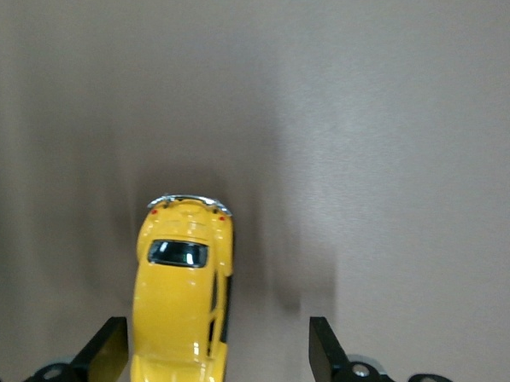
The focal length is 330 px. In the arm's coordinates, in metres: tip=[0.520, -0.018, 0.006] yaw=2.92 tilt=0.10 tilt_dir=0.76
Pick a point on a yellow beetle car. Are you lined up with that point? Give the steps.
Yellow beetle car: pixel (181, 303)
Going straight down, the gripper lands at: (218, 325)
Offset right in the picture ≈ -0.011 m
Offset up in the picture ≈ 0.025 m
Picture right, in the arm's axes = (cos(yaw), sin(yaw)) = (cos(2.92), sin(2.92)) = (-0.976, 0.220)
Picture up, in the arm's axes = (-sin(yaw), cos(yaw)) = (-0.220, -0.976)
Move = offset right · picture right + offset up · picture up = -0.011 · (-0.976, 0.220) + 0.025 · (-0.220, -0.976) = (0.005, -0.027) m
New position = tip + move = (0.520, -0.018) + (0.005, -0.027) = (0.525, -0.045) m
Length of the move = √(0.005² + (-0.027)²) = 0.027 m
Lined up (within 0.02 m)? 0.027 ≥ 0.02, so no
